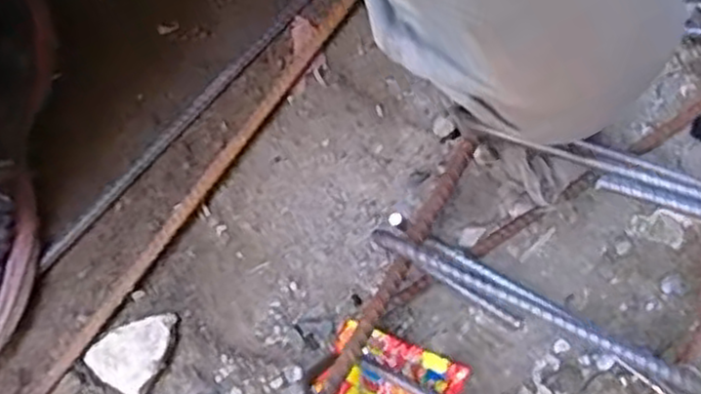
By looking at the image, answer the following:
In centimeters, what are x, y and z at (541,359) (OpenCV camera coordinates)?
(13.0, 11.0, 50.5)

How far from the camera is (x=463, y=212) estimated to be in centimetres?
53.1

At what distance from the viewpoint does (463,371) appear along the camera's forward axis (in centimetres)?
50.1

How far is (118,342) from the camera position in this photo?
51.9cm

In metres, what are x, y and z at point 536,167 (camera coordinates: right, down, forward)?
(0.134, -0.021, 0.530)

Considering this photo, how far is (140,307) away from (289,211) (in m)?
0.122

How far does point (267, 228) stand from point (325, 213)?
4.3 centimetres

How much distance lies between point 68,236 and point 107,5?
7.21 inches

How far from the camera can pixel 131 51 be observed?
1.955ft

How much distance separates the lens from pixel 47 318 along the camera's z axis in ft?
1.817

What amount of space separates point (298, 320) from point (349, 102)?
0.167 meters

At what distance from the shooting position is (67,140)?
57.8 centimetres

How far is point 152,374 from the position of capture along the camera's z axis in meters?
0.513

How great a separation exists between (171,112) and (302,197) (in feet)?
0.393

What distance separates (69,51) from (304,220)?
0.222 m

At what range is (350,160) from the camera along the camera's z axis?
563 mm

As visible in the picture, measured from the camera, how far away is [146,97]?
584 millimetres

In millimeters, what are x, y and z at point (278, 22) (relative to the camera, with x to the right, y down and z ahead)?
(-54, -136, 593)

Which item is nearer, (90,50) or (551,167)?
(551,167)
